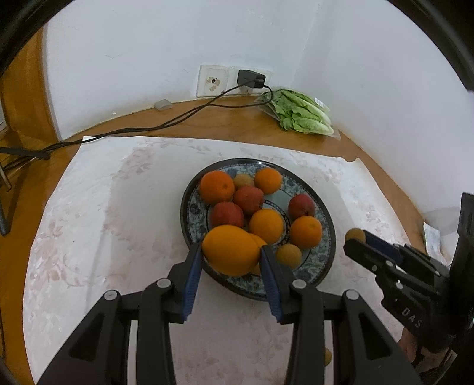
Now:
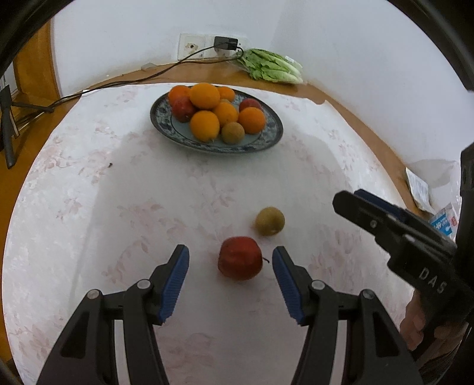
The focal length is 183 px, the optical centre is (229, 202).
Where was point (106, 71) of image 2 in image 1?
[112, 108]
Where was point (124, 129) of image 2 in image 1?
[148, 232]
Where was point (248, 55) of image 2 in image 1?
[278, 98]
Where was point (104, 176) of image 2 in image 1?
hidden
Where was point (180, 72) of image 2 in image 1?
[202, 118]
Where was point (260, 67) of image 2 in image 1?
[291, 114]
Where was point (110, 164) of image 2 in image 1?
hidden
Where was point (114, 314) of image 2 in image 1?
on the gripper
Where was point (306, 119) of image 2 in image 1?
[345, 194]
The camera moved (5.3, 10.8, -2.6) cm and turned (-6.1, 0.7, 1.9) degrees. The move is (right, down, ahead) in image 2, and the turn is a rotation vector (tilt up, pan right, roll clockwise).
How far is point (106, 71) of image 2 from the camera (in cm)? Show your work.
Match in image 1: (112, 108)
Lens distortion: too large to triangulate
Depth by eye ~ 27.6 cm
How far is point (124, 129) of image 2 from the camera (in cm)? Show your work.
Match in image 1: (148, 232)
Lens distortion: too large to triangulate
Depth by eye ~ 19.2 cm
